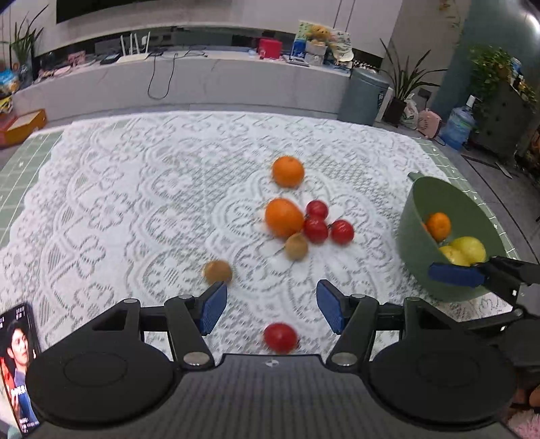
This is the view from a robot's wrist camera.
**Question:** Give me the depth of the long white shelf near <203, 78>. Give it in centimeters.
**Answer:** ~125.4 cm

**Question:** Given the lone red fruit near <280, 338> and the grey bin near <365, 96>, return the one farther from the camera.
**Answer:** the grey bin

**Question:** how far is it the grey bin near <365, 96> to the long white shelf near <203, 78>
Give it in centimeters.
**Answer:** ~97.4 cm

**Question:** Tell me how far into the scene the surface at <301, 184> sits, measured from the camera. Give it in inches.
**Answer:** ~14.7 in

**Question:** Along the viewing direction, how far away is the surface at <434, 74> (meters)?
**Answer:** ~1.602 m

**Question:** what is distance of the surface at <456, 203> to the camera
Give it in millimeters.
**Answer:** ~330 mm

